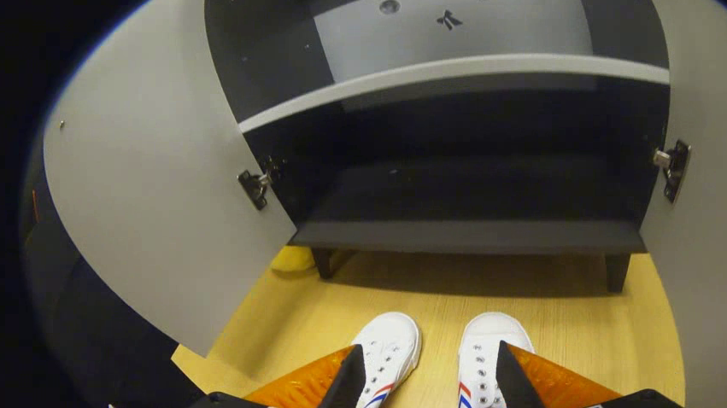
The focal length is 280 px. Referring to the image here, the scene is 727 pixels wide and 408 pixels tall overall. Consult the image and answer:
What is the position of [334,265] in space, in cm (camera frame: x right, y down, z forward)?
(-5.5, 12.2, 47.0)

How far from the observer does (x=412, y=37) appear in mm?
401

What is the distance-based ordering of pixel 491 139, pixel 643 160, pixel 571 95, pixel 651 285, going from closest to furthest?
pixel 643 160
pixel 651 285
pixel 571 95
pixel 491 139

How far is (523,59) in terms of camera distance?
5.87 inches

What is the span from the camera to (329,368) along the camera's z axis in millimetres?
111

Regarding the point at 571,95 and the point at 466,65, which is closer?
the point at 466,65

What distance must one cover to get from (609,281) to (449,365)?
239 millimetres

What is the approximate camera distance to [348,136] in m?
0.53

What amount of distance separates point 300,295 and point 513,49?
1.963 ft

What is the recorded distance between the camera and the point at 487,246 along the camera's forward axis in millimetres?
245

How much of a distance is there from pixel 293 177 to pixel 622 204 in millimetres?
456

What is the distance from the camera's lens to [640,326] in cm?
16.0

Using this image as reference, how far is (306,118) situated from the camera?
430mm

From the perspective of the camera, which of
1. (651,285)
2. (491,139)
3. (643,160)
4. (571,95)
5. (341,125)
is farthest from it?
(341,125)

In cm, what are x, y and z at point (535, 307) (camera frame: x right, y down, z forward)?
(20.8, 14.4, 26.1)

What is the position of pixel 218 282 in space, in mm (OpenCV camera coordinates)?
(-181, 96, 281)

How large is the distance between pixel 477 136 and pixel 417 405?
455 mm

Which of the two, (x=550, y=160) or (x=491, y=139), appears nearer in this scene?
(x=550, y=160)

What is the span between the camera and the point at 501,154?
0.39 metres

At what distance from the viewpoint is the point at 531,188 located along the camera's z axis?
0.969ft

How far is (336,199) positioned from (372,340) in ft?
0.81

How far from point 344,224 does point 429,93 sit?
11.04 inches
